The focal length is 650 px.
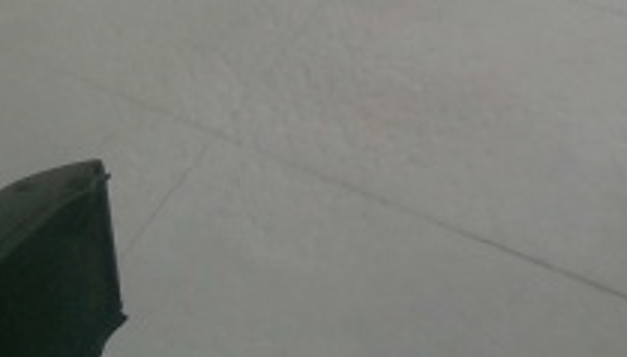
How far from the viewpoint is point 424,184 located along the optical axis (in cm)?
17.4

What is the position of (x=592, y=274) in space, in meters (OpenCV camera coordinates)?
(0.067, 0.023, 0.153)

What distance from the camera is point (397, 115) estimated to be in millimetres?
188

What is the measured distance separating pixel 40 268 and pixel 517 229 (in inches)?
4.71

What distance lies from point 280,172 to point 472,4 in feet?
0.280

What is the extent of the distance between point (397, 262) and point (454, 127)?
4.4 centimetres

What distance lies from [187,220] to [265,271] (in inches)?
1.09

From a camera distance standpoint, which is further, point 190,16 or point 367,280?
point 190,16

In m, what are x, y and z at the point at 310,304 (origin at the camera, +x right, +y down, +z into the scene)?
(0.000, 0.030, 0.161)

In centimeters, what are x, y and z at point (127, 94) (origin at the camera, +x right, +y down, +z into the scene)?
(-5.7, -2.7, 20.9)

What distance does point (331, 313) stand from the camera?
0.159 metres

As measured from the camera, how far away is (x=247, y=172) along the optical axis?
18.5 centimetres

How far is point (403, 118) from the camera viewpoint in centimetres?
18.6

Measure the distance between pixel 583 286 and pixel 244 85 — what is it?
0.114 meters

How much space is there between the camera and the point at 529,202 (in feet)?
0.545

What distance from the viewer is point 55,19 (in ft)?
0.771

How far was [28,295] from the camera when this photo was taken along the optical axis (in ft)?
0.242

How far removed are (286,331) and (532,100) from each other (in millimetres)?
94

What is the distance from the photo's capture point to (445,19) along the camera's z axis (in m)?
0.205
